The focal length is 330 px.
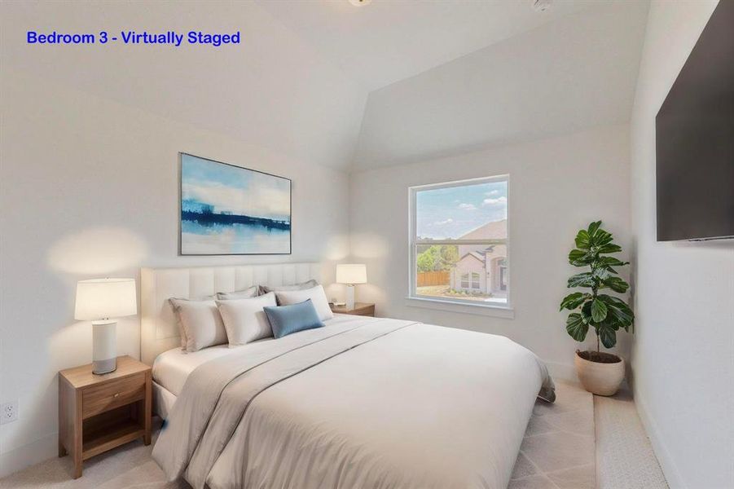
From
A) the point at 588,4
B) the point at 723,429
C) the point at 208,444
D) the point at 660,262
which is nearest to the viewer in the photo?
the point at 723,429

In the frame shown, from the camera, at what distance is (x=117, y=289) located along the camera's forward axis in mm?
2139

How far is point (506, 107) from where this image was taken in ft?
10.9

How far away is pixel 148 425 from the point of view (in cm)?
221

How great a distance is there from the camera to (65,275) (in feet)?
7.30

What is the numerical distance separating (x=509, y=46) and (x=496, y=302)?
8.37 ft

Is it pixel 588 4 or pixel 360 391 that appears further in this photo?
pixel 588 4

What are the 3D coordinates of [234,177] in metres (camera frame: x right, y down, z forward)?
(-1.31, -0.66, 3.26)

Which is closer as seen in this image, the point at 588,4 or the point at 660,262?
the point at 660,262

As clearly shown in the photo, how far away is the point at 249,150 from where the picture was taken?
11.2 ft

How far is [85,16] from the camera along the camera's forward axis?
2.05 metres

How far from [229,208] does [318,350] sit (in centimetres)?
177

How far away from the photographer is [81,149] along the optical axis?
230cm

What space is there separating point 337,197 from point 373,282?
1.29 metres

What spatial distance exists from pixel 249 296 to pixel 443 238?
7.98 ft

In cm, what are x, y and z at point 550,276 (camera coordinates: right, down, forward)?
(187, 33, 338)

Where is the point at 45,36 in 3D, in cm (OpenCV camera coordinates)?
(-197, -127, 202)

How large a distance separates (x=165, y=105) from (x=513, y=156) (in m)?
3.36

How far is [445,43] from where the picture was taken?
9.43 ft

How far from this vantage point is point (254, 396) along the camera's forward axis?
5.41 ft

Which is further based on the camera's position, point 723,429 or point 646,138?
point 646,138

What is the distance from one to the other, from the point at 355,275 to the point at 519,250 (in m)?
1.93

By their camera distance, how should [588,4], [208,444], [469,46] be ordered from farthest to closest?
[469,46], [588,4], [208,444]
